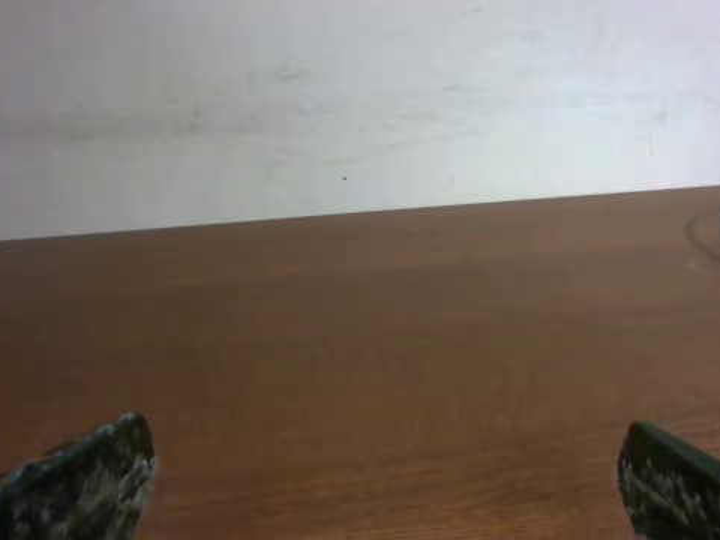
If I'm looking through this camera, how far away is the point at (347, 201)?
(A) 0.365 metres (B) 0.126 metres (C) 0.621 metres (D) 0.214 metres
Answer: C
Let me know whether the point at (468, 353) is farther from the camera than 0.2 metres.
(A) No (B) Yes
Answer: B
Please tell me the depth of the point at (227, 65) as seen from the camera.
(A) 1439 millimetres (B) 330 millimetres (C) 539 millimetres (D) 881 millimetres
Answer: C
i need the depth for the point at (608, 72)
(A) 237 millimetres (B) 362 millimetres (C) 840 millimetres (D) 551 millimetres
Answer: D
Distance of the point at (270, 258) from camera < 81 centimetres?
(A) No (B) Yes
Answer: B
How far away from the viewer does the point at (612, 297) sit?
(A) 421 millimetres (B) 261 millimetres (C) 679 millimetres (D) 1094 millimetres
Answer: A
